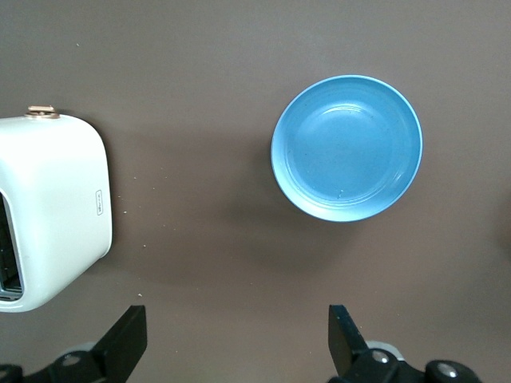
**Estimate where the white toaster is relative to the camera in 3D, returning x, y, z in centimeters with axes x right, y down, z forward.**
[-23.8, 1.4, 36.2]

